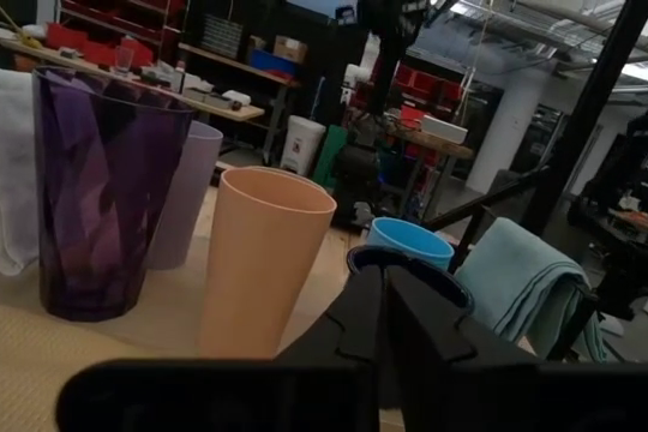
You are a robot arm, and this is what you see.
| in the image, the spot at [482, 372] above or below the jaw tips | Below. |
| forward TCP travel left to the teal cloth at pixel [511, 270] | 17.9 cm. |
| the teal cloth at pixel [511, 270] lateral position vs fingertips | Right 11.7 cm. |
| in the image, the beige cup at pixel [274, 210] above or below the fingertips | Above. |
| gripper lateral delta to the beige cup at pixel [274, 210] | Left 5.9 cm. |
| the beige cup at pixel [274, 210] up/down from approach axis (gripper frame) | Down 2.3 cm. |
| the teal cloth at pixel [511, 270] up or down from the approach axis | Down. |
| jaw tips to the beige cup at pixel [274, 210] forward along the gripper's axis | 13.8 cm. |
